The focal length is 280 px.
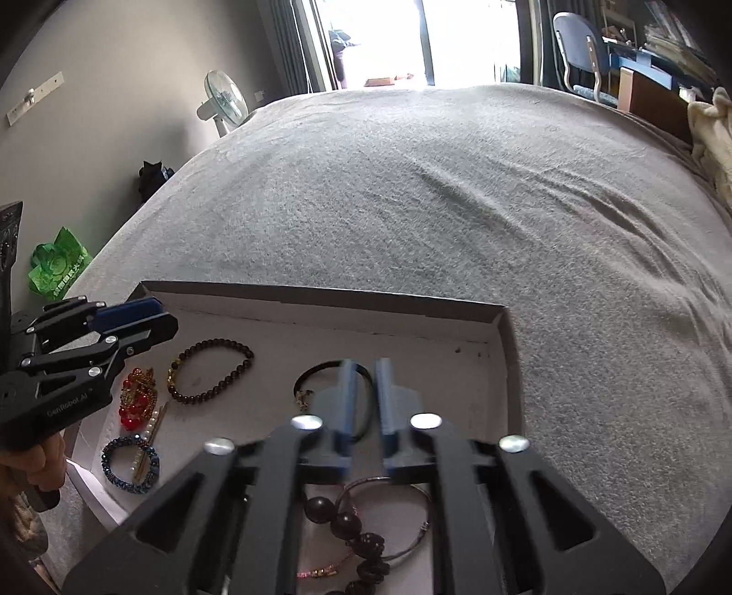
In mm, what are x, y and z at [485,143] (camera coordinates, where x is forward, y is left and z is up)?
(330, -176, 224)

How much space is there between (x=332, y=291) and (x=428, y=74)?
8.277ft

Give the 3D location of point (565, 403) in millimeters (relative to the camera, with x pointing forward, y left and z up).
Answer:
(122, -115, -59)

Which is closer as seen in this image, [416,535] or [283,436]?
[283,436]

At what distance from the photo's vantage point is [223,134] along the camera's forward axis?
4.472 ft

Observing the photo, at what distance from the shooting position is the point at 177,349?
0.628ft

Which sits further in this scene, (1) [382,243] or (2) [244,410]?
(1) [382,243]

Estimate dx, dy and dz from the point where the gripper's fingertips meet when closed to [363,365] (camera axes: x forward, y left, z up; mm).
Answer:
(33, 0, -2)

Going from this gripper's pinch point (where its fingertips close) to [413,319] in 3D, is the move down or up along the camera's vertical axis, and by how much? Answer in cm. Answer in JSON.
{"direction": "up", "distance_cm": 2.6}

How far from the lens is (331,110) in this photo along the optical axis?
21.51 inches

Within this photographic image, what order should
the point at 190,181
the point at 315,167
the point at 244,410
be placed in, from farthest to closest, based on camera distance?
the point at 190,181 → the point at 315,167 → the point at 244,410

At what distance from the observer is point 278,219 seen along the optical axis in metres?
0.278

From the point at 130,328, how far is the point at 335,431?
0.138 meters

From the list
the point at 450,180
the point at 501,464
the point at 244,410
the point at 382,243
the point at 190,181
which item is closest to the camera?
the point at 501,464

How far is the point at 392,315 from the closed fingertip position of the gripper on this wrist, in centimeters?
4.2

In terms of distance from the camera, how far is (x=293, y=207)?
0.289 meters

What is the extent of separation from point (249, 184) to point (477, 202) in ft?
0.988

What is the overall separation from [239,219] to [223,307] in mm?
148

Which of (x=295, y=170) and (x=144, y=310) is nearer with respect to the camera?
(x=144, y=310)

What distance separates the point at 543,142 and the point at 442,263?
0.332 meters

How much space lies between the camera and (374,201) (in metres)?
0.271

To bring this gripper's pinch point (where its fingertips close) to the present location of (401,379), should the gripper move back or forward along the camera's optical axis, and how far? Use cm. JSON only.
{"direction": "forward", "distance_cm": 2.4}

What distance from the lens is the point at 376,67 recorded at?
6.524ft

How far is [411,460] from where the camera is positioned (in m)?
0.068

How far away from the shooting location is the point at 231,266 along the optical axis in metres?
0.244

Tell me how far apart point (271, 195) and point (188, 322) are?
0.188m

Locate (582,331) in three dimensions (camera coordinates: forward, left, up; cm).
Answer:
(14.4, -14.6, -2.1)
